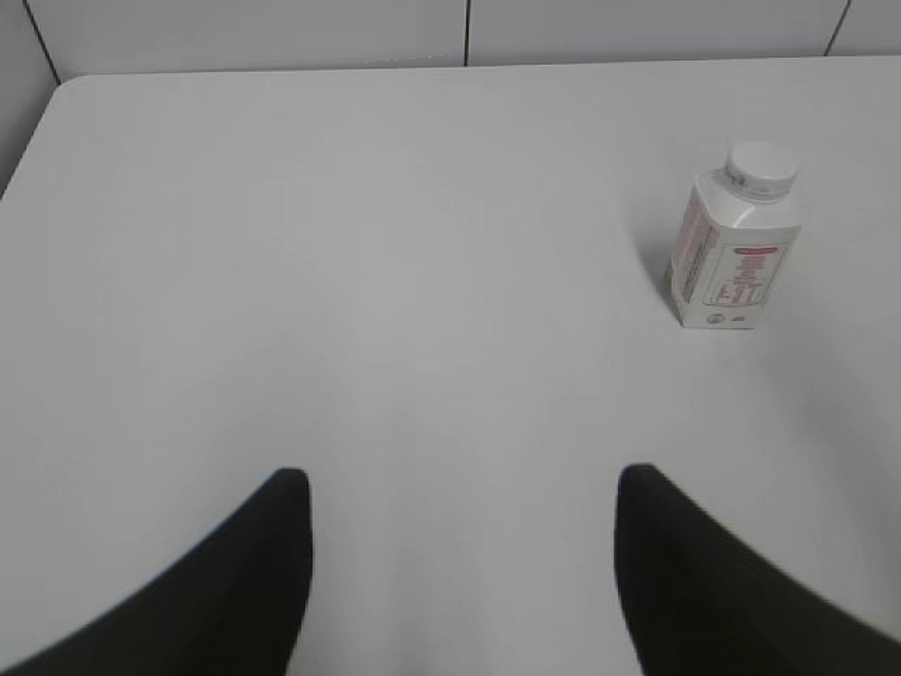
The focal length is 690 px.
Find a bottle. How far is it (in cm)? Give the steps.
Position in the image: (731, 259)
Endpoints: (710, 329), (764, 142)
Span in pixels = √((764 − 710)² + (329 − 142)²) = 195 px
Real span ≈ 11.7 cm
Distance from the camera = focal length × real span ÷ span in pixels = 690 × 11.7 ÷ 195 = 41.4 cm
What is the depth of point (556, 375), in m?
0.422
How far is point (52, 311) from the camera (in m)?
0.467
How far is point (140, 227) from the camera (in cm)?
52.3
